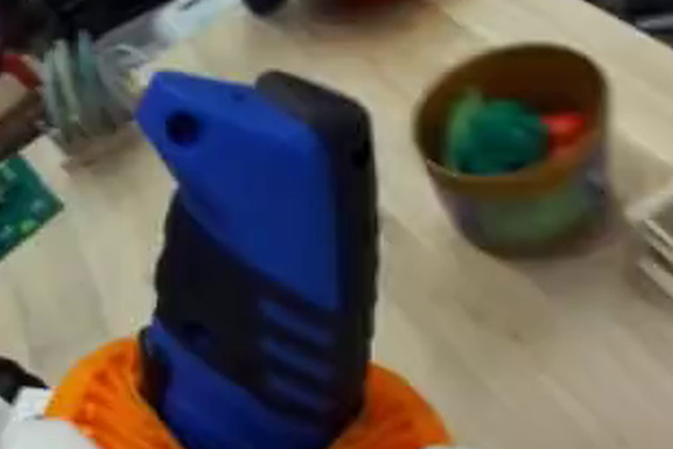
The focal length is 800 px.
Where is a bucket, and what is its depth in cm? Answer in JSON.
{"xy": [525, 212], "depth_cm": 57.7}
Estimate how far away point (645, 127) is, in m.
0.660
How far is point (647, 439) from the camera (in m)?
0.511
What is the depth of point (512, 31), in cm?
79.8
